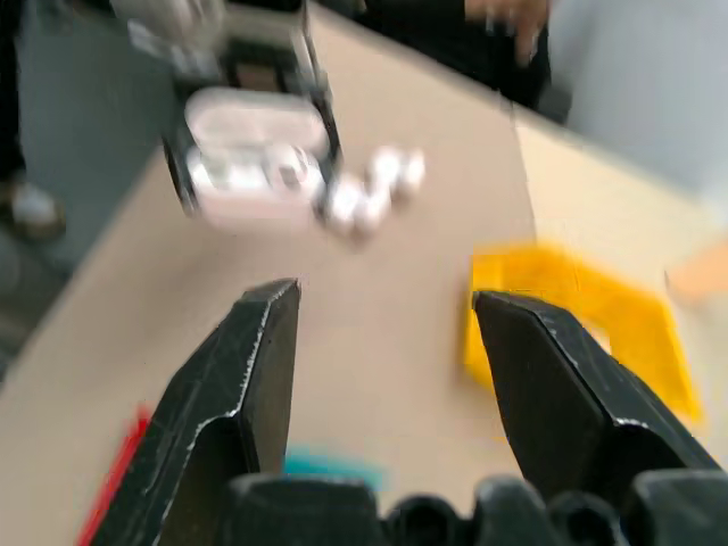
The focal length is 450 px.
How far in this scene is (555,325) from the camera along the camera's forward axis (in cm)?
7.2

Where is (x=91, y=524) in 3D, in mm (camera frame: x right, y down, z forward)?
(-127, 120, 213)

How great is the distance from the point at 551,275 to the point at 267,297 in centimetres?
34.9

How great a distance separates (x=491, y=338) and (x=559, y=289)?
327 millimetres

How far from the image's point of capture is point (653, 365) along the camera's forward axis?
1.216 feet

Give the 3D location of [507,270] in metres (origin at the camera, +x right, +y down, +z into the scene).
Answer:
(0.127, -0.002, 0.384)

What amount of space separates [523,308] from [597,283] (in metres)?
0.346

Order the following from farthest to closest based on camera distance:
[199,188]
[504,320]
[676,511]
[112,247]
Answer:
[112,247], [199,188], [504,320], [676,511]

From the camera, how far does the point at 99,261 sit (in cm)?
29.3

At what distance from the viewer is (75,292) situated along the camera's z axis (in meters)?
0.276

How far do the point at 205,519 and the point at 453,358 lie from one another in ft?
1.028

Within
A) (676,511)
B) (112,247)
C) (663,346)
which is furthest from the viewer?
(663,346)

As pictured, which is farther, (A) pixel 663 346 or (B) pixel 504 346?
(A) pixel 663 346

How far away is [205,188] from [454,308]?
26.8 cm

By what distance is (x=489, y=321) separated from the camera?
9.7cm

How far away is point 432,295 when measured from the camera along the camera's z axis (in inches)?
15.31

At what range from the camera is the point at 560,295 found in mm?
392

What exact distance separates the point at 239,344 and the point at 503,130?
0.654m

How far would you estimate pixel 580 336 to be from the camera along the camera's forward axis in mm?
71

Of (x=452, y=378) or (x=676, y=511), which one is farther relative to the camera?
(x=452, y=378)

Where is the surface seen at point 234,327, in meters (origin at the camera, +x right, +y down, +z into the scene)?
(-0.019, 0.009, 0.071)

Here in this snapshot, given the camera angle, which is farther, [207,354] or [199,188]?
[199,188]

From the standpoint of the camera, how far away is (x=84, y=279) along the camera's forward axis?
28.3cm
